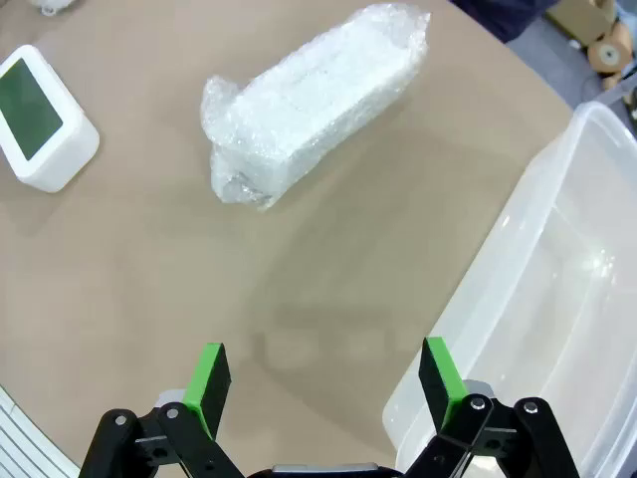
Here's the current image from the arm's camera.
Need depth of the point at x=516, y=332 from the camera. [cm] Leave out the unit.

28.7

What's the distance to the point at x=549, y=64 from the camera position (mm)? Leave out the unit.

1493

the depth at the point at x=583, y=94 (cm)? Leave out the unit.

151.1

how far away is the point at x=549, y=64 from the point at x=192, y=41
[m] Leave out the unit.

1.984

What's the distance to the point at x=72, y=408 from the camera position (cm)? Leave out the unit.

22.3

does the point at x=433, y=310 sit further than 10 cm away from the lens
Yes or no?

yes

